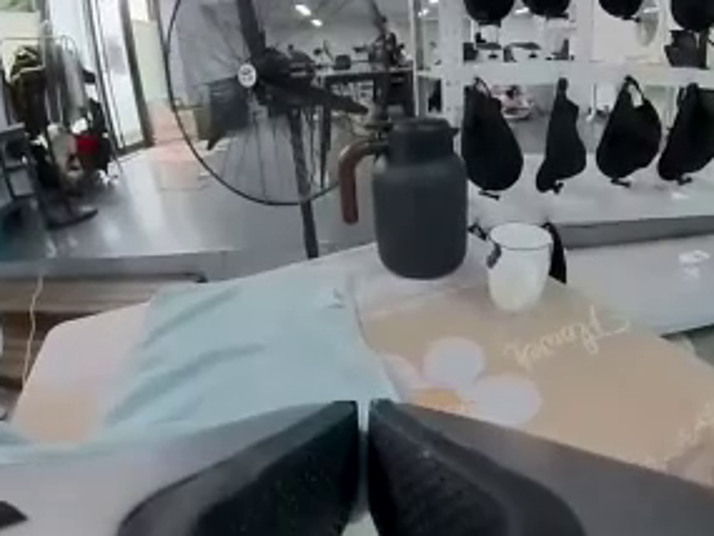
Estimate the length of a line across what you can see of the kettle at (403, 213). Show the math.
Physical span ≈ 20.7 cm
Edges: (403, 118), (403, 276)
Span in pixels = 276 - 118 = 158 px
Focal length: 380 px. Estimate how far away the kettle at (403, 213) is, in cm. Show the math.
Distance from the camera = focal length * physical span / span in pixels = 380 * 20.7 / 158 = 49.8 cm
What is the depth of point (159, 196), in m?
2.696
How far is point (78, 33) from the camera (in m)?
3.449
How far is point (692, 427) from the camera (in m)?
0.240
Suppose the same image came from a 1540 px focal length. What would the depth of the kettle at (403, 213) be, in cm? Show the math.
Distance from the camera = focal length * physical span / span in pixels = 1540 * 20.7 / 158 = 201.8 cm
